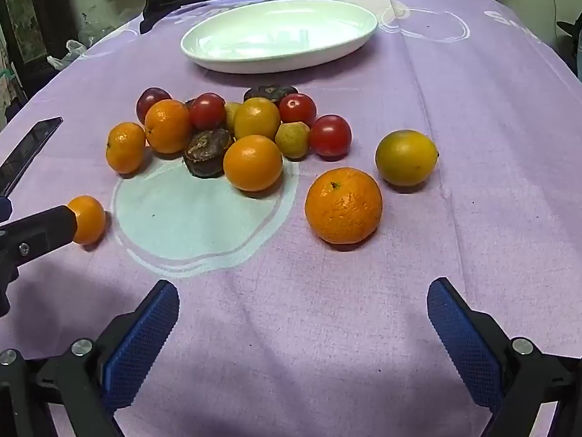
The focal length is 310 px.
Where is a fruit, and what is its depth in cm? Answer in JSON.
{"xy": [343, 202], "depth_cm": 15.8}
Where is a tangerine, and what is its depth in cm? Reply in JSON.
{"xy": [253, 159], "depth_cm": 18.8}
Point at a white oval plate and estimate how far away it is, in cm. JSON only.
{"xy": [301, 32], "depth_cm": 38.6}
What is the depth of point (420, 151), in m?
0.18
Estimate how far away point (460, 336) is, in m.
0.08
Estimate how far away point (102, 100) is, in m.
0.33
